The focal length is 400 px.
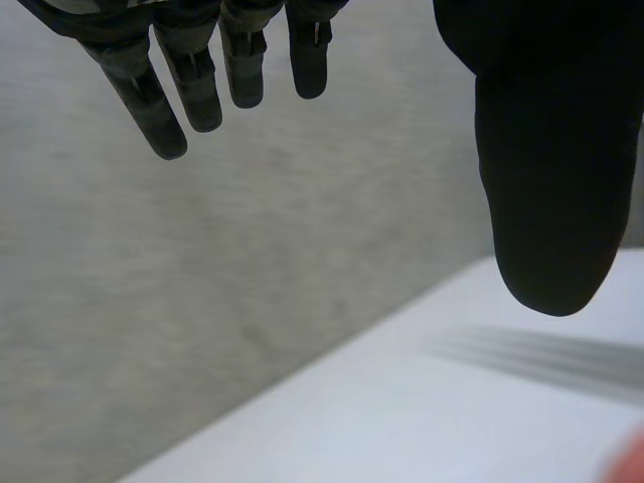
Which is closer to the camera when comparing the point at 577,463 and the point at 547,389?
the point at 577,463

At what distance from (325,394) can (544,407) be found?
0.311 m

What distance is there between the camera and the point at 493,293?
0.748 meters

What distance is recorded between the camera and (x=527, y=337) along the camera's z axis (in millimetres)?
547

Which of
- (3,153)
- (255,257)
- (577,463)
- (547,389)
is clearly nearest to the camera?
(577,463)

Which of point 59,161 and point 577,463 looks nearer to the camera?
point 577,463

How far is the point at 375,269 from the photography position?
0.841 meters

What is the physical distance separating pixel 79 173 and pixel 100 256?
12.9 cm

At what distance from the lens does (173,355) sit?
64.0 cm

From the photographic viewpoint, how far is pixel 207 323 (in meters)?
0.670

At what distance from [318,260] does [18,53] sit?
569 millimetres

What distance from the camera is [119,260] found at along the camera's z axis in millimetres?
612

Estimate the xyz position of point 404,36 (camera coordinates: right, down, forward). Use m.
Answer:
(0.191, -0.490, 0.924)

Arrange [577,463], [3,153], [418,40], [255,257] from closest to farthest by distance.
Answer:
1. [577,463]
2. [3,153]
3. [255,257]
4. [418,40]

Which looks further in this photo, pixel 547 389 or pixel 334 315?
pixel 334 315

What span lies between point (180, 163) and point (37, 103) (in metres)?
0.212

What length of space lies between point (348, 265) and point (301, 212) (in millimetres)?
147

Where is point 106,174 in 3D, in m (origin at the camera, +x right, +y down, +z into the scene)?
(-0.338, -0.110, 0.611)

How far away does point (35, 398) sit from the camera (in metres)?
0.551

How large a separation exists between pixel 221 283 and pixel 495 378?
44.9 centimetres

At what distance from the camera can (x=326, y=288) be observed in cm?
78.2

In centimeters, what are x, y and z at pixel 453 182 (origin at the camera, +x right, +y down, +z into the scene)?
(31.9, -15.3, 96.7)

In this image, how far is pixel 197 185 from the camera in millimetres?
677
